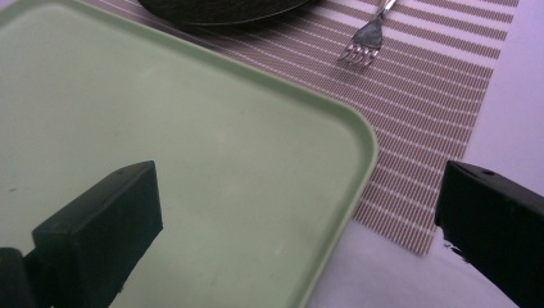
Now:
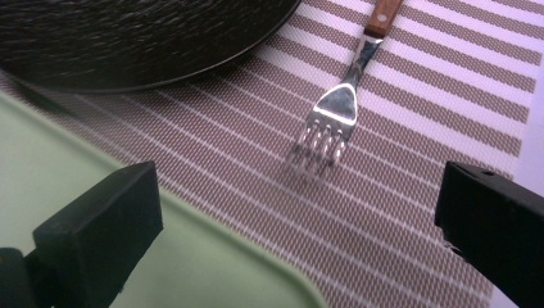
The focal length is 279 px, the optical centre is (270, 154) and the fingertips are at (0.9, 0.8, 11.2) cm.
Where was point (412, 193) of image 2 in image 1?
[421, 80]
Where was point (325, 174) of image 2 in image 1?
[362, 72]
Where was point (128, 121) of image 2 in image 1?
[231, 49]
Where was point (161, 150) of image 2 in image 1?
[257, 64]
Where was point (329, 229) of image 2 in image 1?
[365, 100]
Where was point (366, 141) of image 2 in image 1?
[389, 55]
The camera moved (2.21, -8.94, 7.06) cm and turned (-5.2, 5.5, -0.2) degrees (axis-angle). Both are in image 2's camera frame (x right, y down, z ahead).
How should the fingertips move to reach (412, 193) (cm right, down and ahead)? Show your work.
Match in image 1: (421, 80)
Lens distortion: small
Corrected for the turn = (421, 80) rotated by (5.2, -5.5, 0.2) degrees = (392, 57)
Disparity in y = 57 - 193 = -136 px
Pixels from centre = 57 - 154 = -97 px
Depth = (focal length · move down - pixels from centre · move ahead) / disparity = (279 · (-8.94) - (-97) · 7.06) / (-136) = (-2494.26 - (-684.82)) / (-136) = -1809.44 / (-136) = 13.3 cm
Right of the camera = (x - centre x) · depth / focal length = (412 - 270) · 13.3 / 279 = 6.8 cm
Down from the camera = (y - centre y) · depth / focal length = (193 - 154) · 13.3 / 279 = 1.9 cm
Offset = (right, down, depth) - fingertips = (6.8, 1.9, 13.3) - (0.9, 0.8, 11.2) = (5.9, 1.1, 2.1) cm
If I closed now, would that point be between the fingertips? no
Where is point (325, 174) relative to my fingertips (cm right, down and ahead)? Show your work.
Match in image 1: (362, 72)
Lens distortion: small
Corrected for the turn = (362, 72) rotated by (5.2, -5.5, 0.2) degrees = (336, 47)
Disparity in y = 47 - 174 = -127 px
Pixels from centre = 47 - 154 = -107 px
Depth = (focal length · move down - pixels from centre · move ahead) / disparity = (279 · (-8.94) - (-107) · 7.06) / (-127) = (-2494.26 - (-755.42)) / (-127) = -1738.84 / (-127) = 13.7 cm
Right of the camera = (x - centre x) · depth / focal length = (325 - 270) · 13.7 / 279 = 2.7 cm
Down from the camera = (y - centre y) · depth / focal length = (174 - 154) · 13.7 / 279 = 1.0 cm
Offset = (right, down, depth) - fingertips = (2.7, 1.0, 13.7) - (0.9, 0.8, 11.2) = (1.8, 0.2, 2.5) cm
If I closed now, would that point be between the fingertips? no
